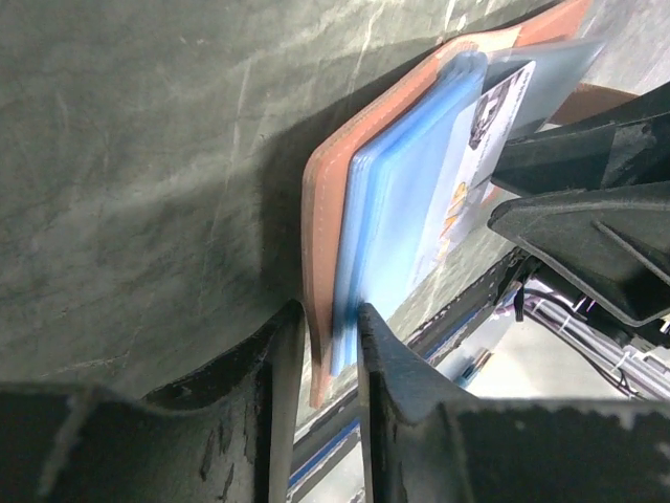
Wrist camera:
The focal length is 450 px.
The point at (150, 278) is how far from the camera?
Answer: 3.8in
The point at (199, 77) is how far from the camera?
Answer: 3.1in
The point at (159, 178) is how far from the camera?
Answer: 3.3in
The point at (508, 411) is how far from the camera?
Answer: 1.3in
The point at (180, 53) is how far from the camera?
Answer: 2.9in
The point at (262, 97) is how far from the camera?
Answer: 3.6in
